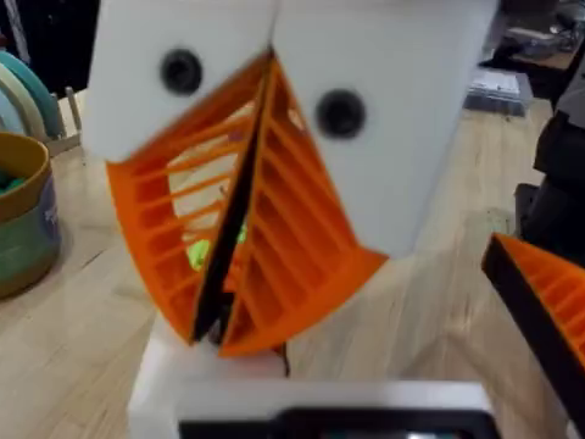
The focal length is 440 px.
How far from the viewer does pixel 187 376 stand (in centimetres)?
13.3

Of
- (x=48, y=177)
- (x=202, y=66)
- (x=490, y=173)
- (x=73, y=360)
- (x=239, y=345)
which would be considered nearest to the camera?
(x=202, y=66)

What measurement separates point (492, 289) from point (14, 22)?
9.579ft

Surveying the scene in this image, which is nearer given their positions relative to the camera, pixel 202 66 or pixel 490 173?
pixel 202 66

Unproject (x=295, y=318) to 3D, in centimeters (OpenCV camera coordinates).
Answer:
(0.1, 3.0, 13.4)

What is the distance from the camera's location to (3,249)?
337 mm

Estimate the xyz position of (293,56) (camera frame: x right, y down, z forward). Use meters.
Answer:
(0.000, -0.039, 0.107)

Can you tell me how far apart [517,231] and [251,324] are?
1.446 ft

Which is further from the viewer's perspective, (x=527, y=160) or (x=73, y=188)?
(x=527, y=160)

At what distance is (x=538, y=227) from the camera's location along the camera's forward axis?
44.8 cm

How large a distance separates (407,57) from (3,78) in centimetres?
54.7

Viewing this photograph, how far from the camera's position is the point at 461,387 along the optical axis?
0.088m

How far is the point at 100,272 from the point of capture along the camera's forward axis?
1.315 ft

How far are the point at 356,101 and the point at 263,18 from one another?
3.1 cm

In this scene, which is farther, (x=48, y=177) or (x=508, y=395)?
(x=48, y=177)

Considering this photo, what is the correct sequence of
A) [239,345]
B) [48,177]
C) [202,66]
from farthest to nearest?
[48,177], [239,345], [202,66]

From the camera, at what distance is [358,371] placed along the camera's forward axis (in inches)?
13.22

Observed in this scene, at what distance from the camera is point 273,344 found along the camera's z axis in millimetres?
140

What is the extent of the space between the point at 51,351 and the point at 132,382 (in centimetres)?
7.1

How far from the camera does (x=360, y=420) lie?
8.1 centimetres

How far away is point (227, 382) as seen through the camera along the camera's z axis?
9.6cm

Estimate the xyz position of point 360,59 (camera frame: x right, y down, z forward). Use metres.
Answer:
(0.015, -0.036, 0.101)

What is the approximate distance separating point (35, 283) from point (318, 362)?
25.5 centimetres
